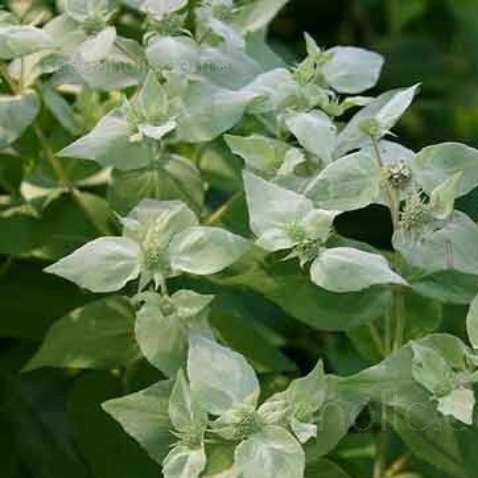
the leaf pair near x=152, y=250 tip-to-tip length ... 5.8 cm
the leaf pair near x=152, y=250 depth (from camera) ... 52.0 cm
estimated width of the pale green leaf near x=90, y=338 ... 2.0 cm
